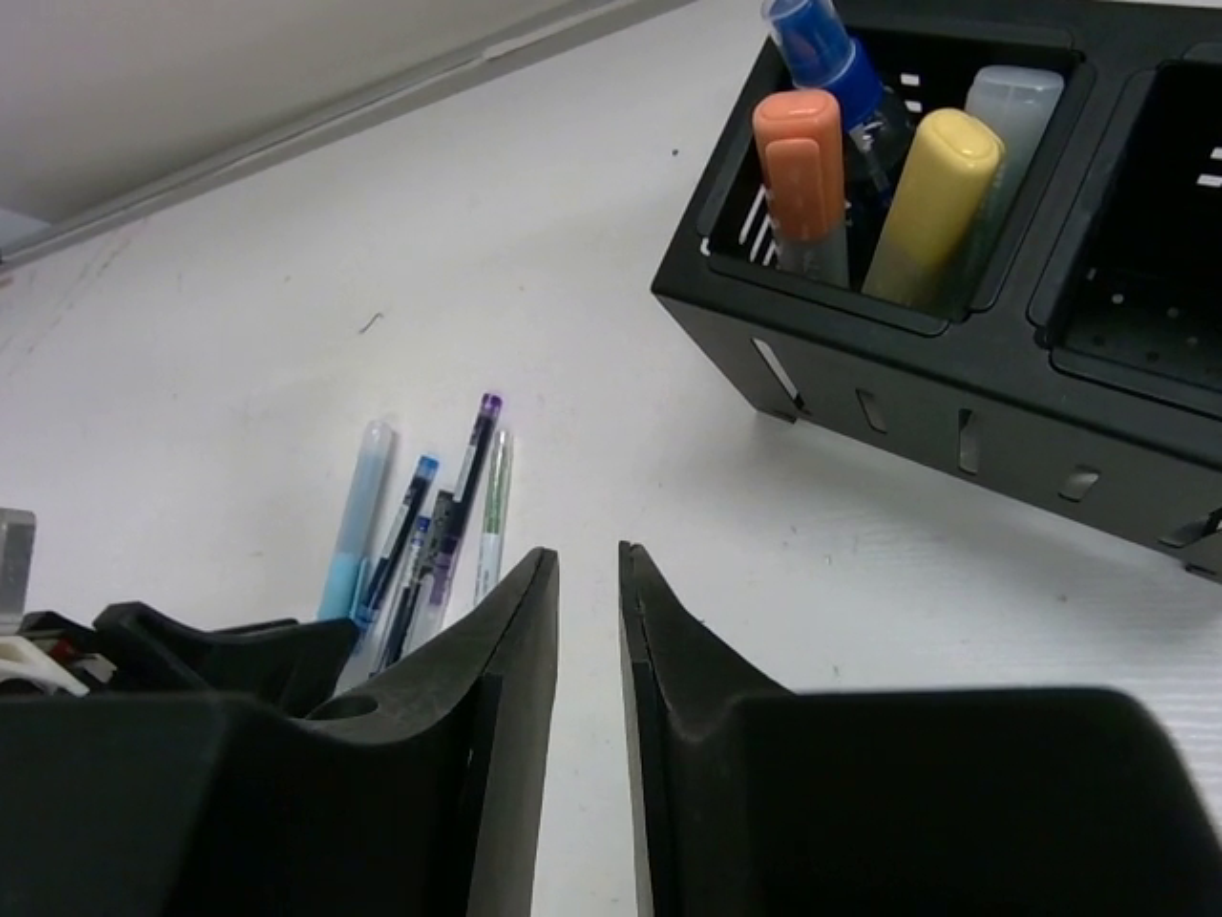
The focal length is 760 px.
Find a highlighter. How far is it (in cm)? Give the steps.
Position in the image: (957, 153)
Edges: (896, 196), (972, 223)
Size in the image = sqrt((972 - 896)^2 + (223 - 196)^2) = 81 px
Actual size: about 2.1 cm
Depth = focal length * actual size / size in the image = 760 * 2.1 / 81 = 19.7 cm
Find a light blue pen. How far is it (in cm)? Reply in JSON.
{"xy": [350, 562], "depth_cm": 39.8}
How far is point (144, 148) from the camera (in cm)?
57.4
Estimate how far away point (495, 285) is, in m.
0.415
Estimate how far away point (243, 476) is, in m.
0.466
